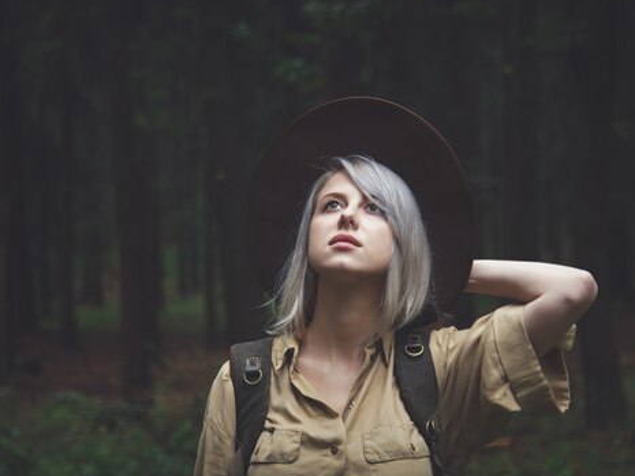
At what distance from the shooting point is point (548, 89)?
17.4m

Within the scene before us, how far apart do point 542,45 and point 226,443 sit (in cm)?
931

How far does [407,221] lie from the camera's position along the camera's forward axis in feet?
9.12

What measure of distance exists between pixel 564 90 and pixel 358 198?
1599cm

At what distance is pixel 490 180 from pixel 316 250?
20671 millimetres

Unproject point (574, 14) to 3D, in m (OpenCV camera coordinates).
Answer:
(3.39, -2.96, 10.62)

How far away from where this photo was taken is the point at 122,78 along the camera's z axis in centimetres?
1277

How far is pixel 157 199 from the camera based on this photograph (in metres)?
22.7

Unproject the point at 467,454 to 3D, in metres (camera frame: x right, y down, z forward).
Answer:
(0.51, 0.74, 2.76)

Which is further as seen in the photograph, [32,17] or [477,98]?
[477,98]

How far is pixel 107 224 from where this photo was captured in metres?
26.8

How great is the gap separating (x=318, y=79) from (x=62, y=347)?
13482 millimetres

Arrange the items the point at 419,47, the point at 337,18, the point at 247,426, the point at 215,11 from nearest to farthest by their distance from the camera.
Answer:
the point at 247,426
the point at 337,18
the point at 215,11
the point at 419,47

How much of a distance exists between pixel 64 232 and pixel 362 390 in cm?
1813

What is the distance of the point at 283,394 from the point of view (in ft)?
8.83

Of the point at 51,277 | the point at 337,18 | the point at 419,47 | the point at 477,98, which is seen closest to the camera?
the point at 337,18

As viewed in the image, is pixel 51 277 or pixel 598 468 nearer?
pixel 598 468

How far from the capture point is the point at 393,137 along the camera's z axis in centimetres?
291

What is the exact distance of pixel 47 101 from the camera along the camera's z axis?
19.1 meters

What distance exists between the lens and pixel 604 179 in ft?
31.9

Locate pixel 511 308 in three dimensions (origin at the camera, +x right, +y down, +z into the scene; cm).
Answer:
(63, 23, 260)

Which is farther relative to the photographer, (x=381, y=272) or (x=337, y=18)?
(x=337, y=18)

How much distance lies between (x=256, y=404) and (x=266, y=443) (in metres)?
0.15
